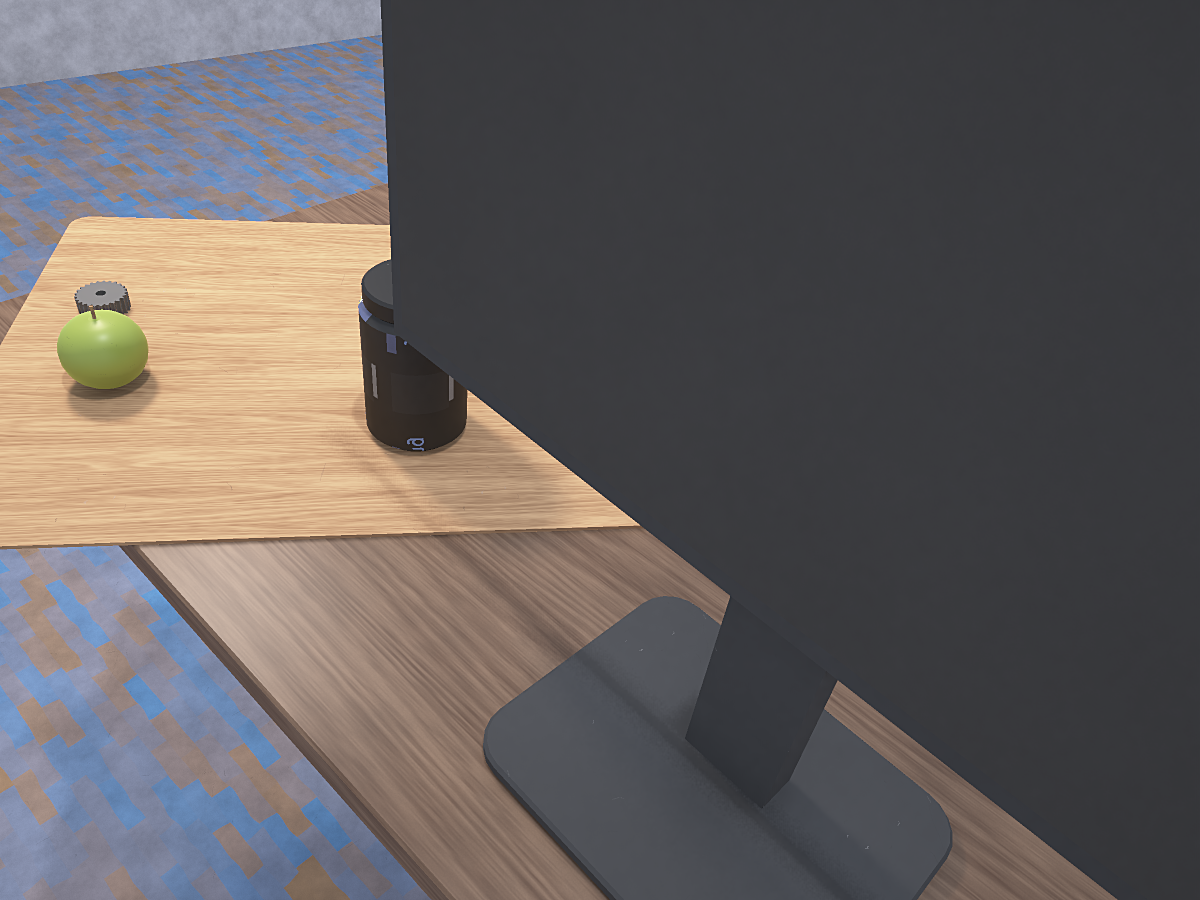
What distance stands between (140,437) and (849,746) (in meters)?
0.520

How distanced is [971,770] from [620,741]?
0.673 feet

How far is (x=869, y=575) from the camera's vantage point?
34.9 cm

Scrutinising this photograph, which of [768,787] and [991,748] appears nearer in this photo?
[991,748]

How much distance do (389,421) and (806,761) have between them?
358 mm

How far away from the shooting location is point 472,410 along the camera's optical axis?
71.7cm

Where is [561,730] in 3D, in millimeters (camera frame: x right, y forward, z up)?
(-21, 506, -155)

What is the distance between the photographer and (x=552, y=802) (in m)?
0.474

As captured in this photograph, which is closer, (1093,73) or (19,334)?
(1093,73)

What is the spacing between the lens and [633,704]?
20.63 inches

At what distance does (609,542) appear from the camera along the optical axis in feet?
2.071

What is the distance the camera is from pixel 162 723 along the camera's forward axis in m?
1.434

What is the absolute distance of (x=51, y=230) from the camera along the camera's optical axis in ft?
8.098

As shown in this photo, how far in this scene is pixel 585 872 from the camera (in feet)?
1.497

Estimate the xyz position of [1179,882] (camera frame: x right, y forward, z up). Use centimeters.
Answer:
(19.4, 30.6, -14.5)

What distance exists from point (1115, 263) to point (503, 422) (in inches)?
20.29

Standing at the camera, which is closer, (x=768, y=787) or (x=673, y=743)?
(x=768, y=787)
